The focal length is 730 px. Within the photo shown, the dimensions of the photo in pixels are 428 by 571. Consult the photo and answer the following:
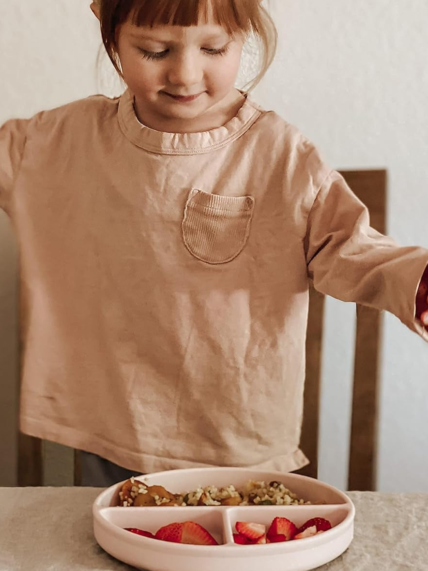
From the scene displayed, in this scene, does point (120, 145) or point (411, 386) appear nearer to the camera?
point (120, 145)

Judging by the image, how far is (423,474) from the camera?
1.09 m

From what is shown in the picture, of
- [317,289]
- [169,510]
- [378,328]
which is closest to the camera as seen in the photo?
[169,510]

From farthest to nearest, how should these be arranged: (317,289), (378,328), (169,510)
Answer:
(378,328), (317,289), (169,510)

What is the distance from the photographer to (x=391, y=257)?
0.68 meters

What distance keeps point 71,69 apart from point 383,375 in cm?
62

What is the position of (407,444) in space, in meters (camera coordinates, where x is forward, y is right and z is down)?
(1.09, 0.29, 0.24)

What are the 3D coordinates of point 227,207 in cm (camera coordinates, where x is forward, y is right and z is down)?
(85, 2, -9)

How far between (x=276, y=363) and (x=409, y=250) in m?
0.28

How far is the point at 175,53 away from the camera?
75 centimetres

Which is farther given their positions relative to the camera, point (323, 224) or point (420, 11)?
point (420, 11)

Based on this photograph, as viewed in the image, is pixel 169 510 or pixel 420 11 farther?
pixel 420 11

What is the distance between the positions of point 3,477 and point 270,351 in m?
0.50

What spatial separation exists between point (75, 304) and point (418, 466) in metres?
0.57

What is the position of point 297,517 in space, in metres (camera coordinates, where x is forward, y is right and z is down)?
(0.60, 0.07, 0.20)

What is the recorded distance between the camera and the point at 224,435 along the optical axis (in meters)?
0.90

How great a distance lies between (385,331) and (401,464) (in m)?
0.21

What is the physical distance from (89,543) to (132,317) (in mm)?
339

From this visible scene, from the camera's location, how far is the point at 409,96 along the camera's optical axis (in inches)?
39.4

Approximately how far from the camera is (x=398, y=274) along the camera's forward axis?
25.1 inches

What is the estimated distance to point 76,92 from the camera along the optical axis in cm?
101

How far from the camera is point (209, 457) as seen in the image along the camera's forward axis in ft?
2.98

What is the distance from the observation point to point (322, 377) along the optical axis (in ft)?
3.50
